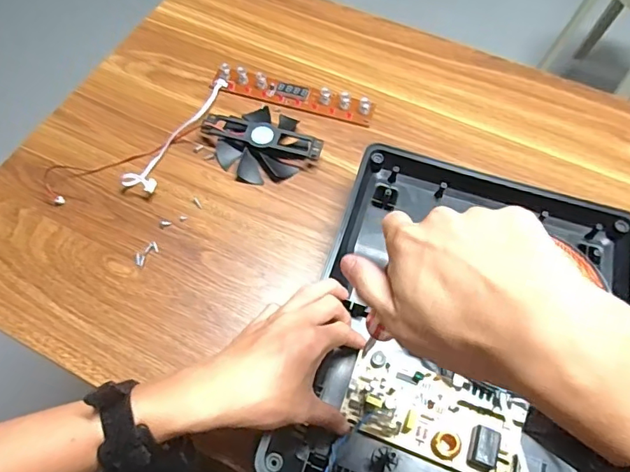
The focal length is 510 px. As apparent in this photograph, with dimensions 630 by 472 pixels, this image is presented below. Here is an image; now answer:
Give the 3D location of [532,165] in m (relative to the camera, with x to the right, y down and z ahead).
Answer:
(0.249, -0.082, 0.608)

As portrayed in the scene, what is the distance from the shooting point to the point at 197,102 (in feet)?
2.103

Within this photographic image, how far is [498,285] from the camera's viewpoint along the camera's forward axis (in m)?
0.241

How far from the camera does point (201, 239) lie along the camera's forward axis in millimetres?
540

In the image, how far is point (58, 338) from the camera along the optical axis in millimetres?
477

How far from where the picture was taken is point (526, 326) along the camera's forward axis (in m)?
0.225

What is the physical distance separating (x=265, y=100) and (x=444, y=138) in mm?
224

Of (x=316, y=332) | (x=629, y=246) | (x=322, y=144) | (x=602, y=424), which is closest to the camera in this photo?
(x=602, y=424)

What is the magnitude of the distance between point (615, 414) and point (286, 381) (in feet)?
0.732

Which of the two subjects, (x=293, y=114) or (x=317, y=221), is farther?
(x=293, y=114)

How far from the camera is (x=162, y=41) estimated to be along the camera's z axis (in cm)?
67.9

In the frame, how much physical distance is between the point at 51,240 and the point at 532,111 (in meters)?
0.593

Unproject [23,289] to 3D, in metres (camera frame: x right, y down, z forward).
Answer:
(-0.294, 0.054, 0.494)

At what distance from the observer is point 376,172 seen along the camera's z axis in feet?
1.806

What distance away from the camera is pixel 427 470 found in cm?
42.7

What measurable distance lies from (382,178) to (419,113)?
5.55 inches

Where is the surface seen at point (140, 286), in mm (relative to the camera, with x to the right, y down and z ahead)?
(-178, 51, 507)

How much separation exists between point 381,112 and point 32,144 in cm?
42.0

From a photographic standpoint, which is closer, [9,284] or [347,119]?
[9,284]

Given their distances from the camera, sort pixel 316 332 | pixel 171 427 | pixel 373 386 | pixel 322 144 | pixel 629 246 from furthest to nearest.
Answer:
pixel 322 144 → pixel 629 246 → pixel 373 386 → pixel 316 332 → pixel 171 427

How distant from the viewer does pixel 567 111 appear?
66.9cm

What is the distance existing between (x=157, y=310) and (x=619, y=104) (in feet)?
2.031

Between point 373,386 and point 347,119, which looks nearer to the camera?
point 373,386
